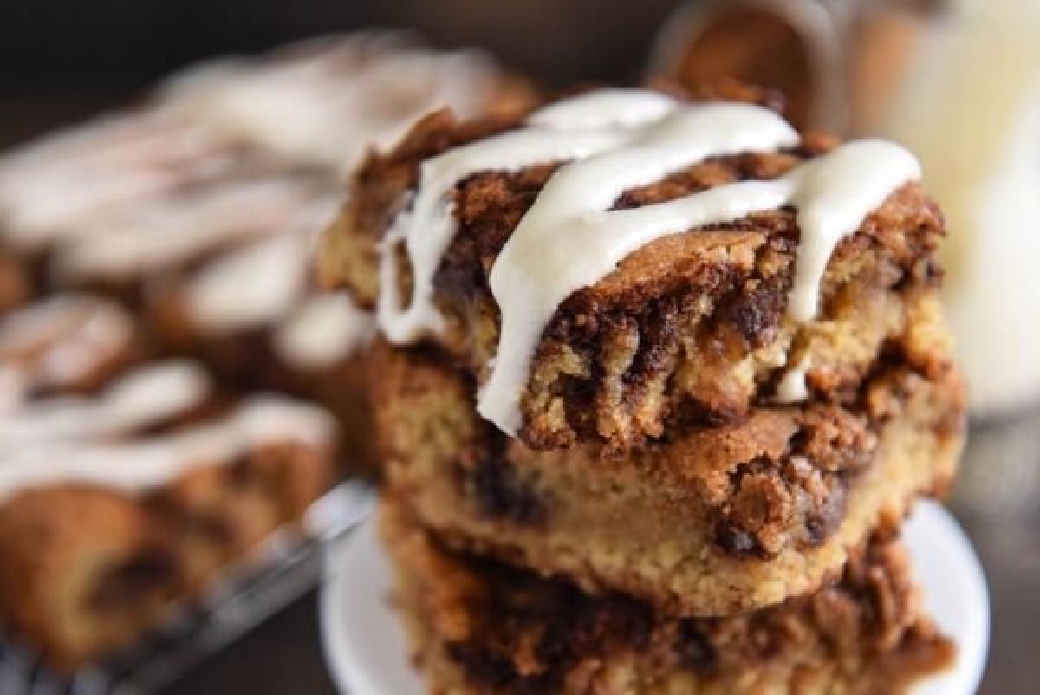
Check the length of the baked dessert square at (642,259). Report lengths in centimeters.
I make the baked dessert square at (642,259) about 6.8 cm.
